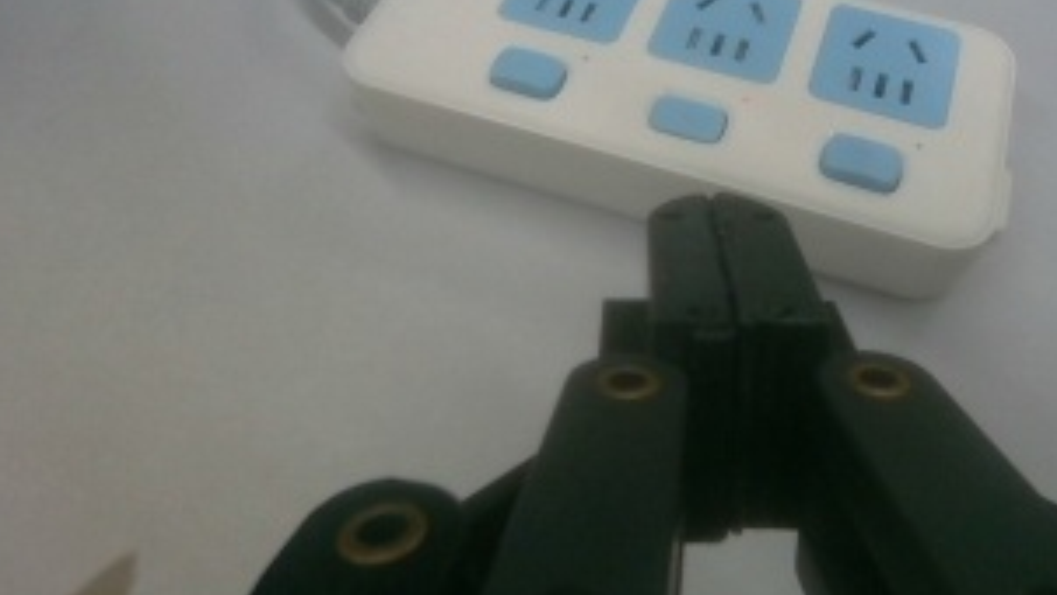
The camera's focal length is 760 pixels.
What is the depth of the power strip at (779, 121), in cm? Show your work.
True size ≈ 16.6 cm
Edge pixels: (369, 19), (1011, 180)
Apparent size = √((1011 − 369)² + (180 − 19)²) = 662 px
Distance = focal length × true size / apparent size = 760 × 16.6 / 662 = 19.1 cm
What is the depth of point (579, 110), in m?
0.185
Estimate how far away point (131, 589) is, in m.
0.158
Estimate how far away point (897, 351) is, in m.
0.185
